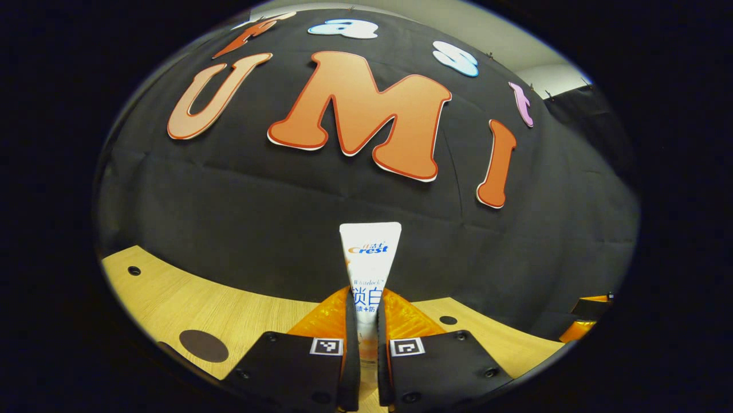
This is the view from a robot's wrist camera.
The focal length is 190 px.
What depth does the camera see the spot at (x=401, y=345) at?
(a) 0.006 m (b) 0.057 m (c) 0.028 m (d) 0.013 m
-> b
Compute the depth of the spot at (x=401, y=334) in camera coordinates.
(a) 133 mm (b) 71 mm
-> b
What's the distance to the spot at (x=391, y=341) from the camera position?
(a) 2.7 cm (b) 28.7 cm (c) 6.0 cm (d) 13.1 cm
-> c
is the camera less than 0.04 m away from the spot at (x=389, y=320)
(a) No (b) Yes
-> a
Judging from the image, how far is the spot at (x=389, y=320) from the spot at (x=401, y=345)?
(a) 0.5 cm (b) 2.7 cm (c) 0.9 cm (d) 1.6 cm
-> b
